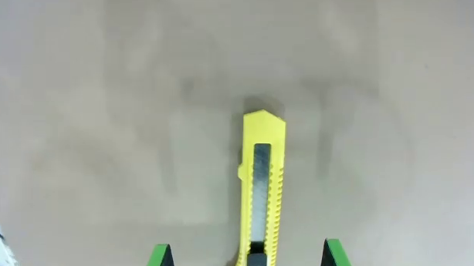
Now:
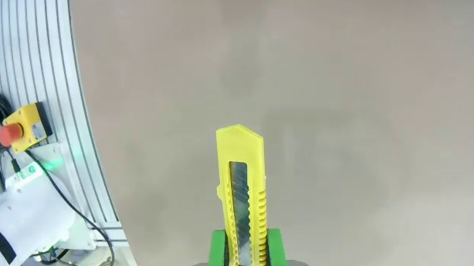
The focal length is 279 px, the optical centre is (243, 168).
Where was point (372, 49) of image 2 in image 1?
[407, 66]
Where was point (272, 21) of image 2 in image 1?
out of view
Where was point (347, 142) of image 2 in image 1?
[341, 206]
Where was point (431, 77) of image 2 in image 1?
[472, 119]
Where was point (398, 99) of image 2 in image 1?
[426, 148]
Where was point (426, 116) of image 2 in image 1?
[453, 171]
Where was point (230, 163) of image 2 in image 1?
moved
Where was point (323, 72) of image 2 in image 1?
[324, 93]
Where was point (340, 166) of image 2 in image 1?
[324, 237]
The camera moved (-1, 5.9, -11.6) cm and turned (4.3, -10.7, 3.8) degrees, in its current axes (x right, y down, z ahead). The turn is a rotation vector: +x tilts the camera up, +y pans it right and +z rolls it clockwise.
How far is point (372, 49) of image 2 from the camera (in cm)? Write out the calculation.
In image 1: (407, 66)
Lens distortion: too large to triangulate
Estimated depth ≈ 23.8 cm
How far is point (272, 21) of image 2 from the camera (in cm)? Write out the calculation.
In image 1: out of view, so can't triangulate
Estimated depth ≈ 24.0 cm
